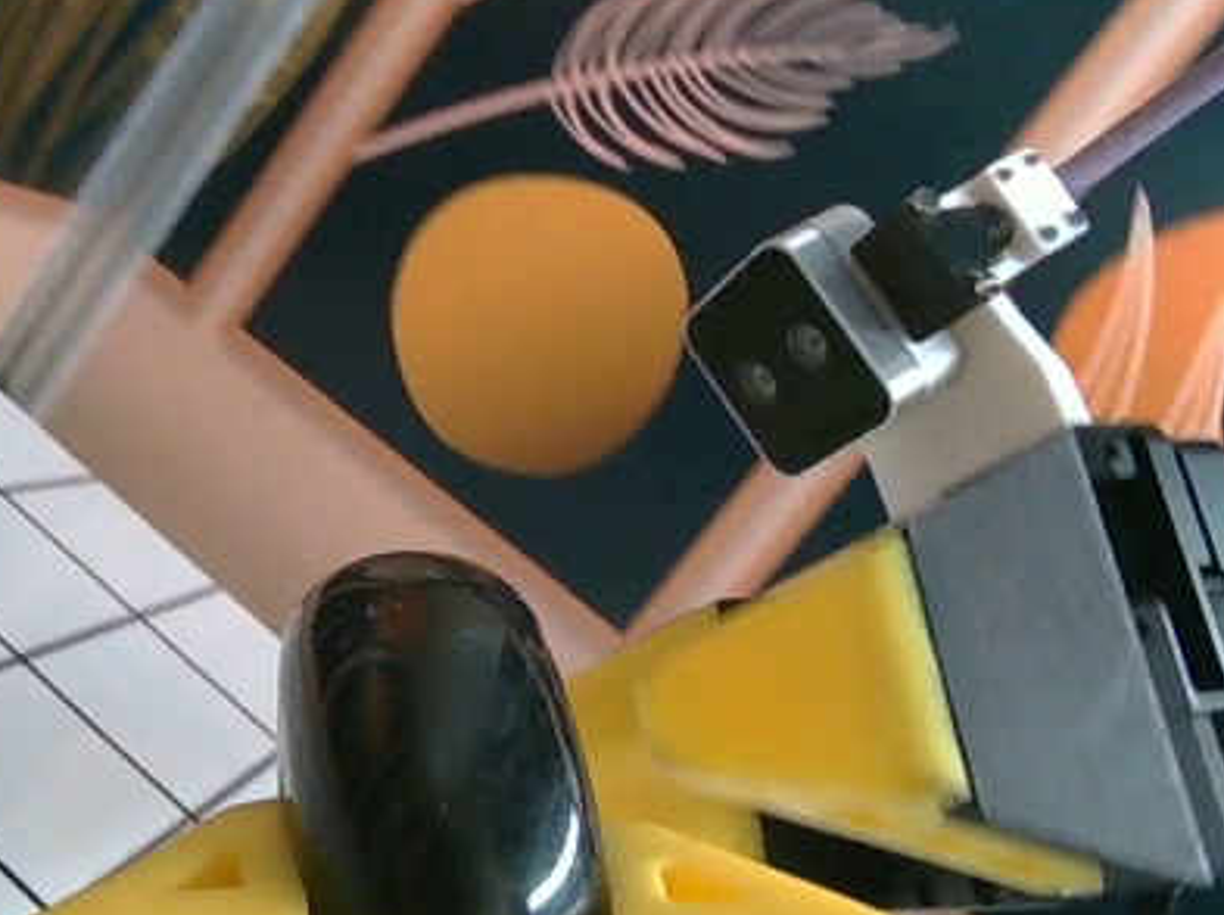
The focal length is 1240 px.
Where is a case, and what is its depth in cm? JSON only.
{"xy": [437, 838], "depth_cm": 7.1}
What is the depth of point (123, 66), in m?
0.72
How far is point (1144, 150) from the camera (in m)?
0.64
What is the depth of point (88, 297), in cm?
78.9
